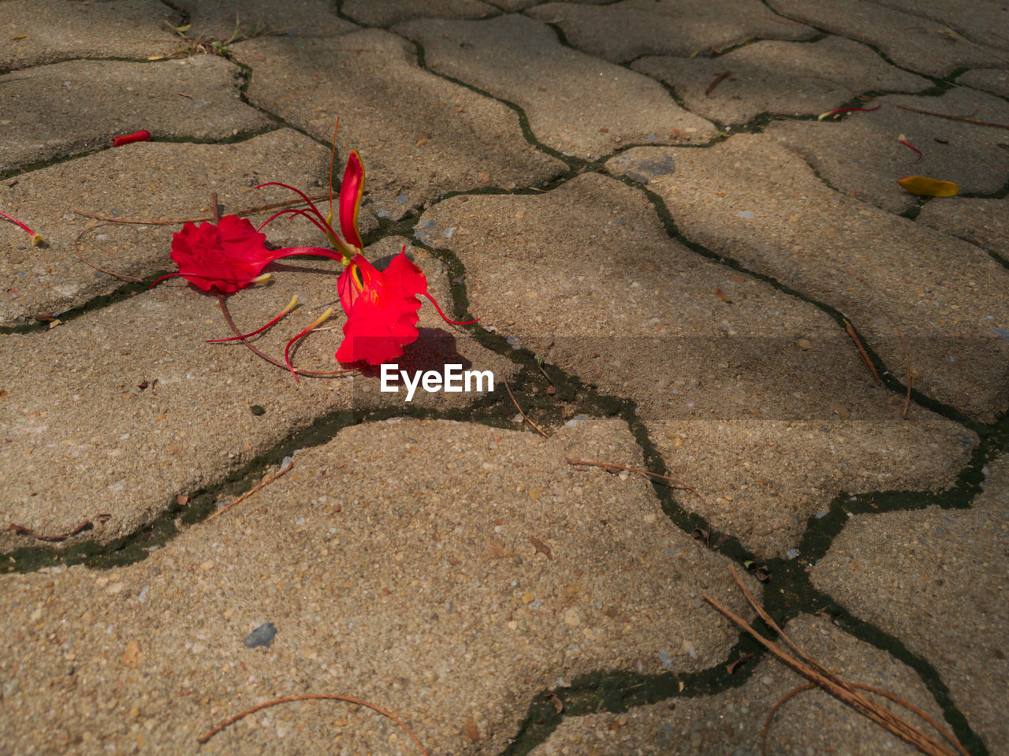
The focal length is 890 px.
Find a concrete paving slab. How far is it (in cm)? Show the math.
Location: (695, 356)
Edges: (449, 199), (946, 486)
Size in the image = sqrt((946 - 449)**2 + (486 - 199)**2) = 574 px
Physical size ~ 17.8 cm
Distance = focal length * physical size / size in the image = 890 * 17.8 / 574 = 27.6 cm
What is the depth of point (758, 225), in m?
0.324
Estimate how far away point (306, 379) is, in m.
0.261
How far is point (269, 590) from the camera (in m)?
0.218
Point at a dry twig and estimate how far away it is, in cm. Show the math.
Location: (312, 698)
Edges: (197, 738), (400, 720)
Size in the image = sqrt((400 - 197)**2 + (738 - 720)**2) = 204 px
Physical size ~ 4.5 cm
Distance = focal length * physical size / size in the image = 890 * 4.5 / 204 = 19.6 cm
